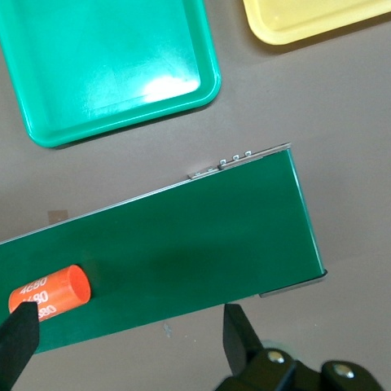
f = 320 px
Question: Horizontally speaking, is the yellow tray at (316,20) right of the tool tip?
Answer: Yes.

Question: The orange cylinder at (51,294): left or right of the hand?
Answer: Left.

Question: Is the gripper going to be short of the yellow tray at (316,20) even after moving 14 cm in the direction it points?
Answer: Yes.

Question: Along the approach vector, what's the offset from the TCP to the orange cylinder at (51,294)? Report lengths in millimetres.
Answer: Around 183 mm.

